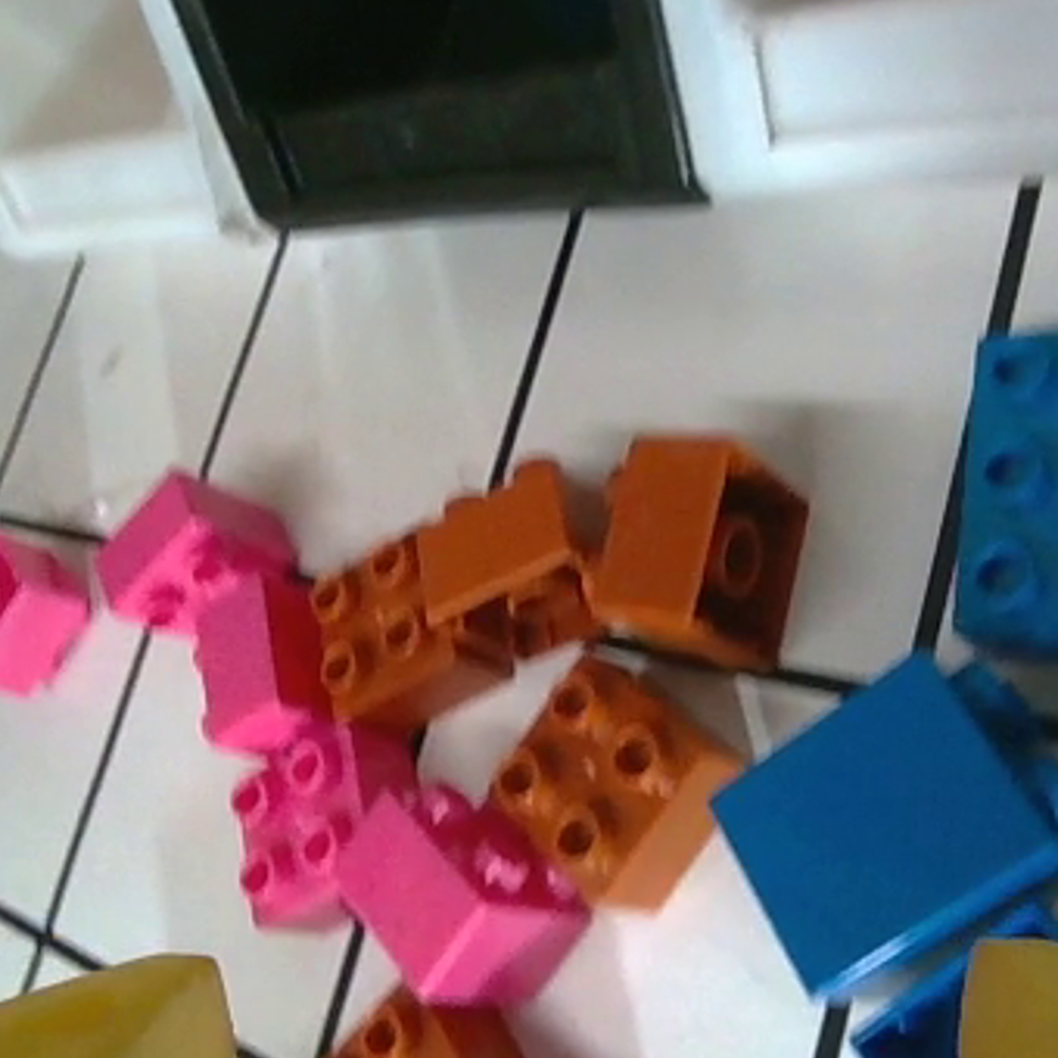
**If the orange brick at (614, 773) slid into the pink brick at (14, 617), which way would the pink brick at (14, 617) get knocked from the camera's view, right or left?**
left

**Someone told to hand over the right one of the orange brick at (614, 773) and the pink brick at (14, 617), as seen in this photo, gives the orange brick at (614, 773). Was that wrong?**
no

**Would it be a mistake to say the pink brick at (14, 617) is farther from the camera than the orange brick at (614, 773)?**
no

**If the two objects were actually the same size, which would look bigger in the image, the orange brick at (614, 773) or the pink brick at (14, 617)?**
the orange brick

